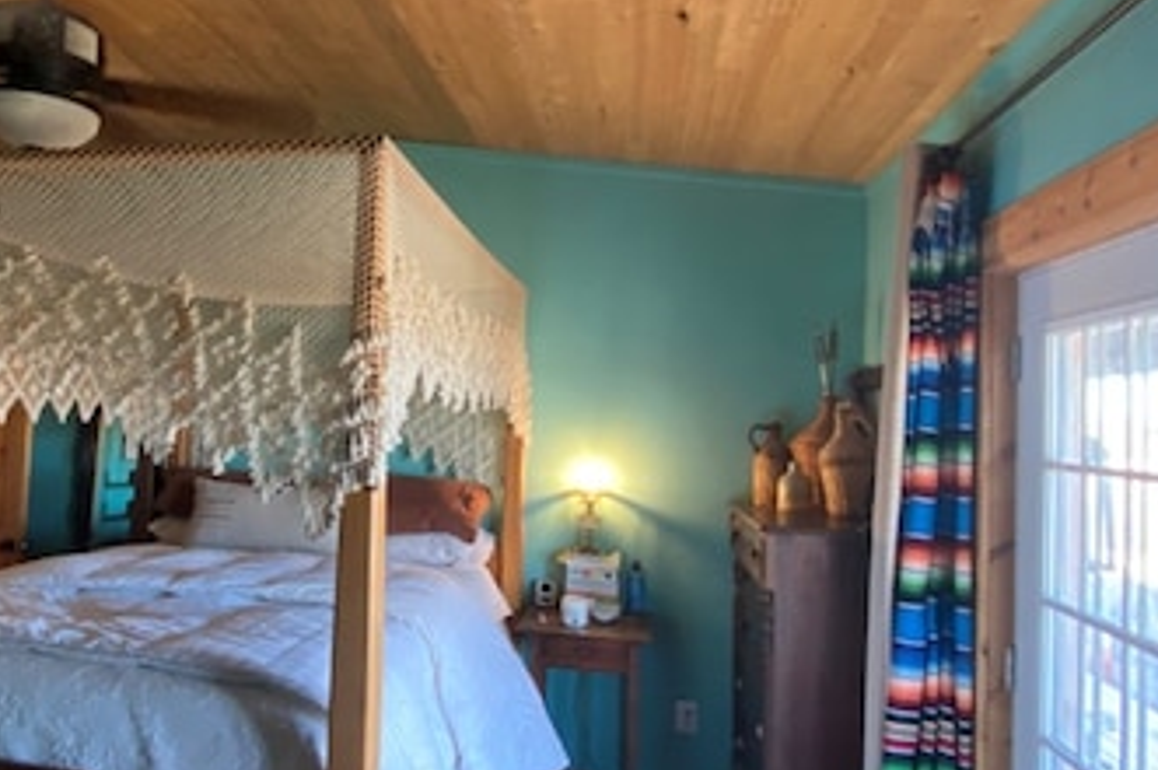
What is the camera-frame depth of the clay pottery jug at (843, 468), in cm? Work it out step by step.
Edges: (847, 399), (847, 522)
Real span parallel to the image plane ~ 38.2 cm
Span in pixels = 522 - 399 = 123 px
Focal length ~ 990 px
Distance from the camera = focal length * real span / span in pixels = 990 * 38.2 / 123 = 307.5 cm
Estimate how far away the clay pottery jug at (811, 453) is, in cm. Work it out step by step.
Edges: (827, 395), (811, 511)
Real span parallel to the image plane ~ 38.5 cm
Span in pixels = sqrt((827 - 811)**2 + (511 - 395)**2) = 117 px
Distance from the camera = focal length * real span / span in pixels = 990 * 38.5 / 117 = 325.8 cm
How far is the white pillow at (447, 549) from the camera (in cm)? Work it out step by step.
Edges: (387, 552), (494, 548)
Real span parallel to the image plane ~ 36.3 cm
Span in pixels = sqrt((494 - 387)**2 + (552 - 548)**2) = 107 px
Distance from the camera = focal length * real span / span in pixels = 990 * 36.3 / 107 = 335.9 cm
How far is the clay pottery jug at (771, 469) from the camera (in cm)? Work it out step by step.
Edges: (770, 421), (768, 516)
Real span parallel to the image plane ~ 33.1 cm
Span in pixels = sqrt((770 - 768)**2 + (516 - 421)**2) = 95 px
Distance from the camera = focal length * real span / span in pixels = 990 * 33.1 / 95 = 344.9 cm
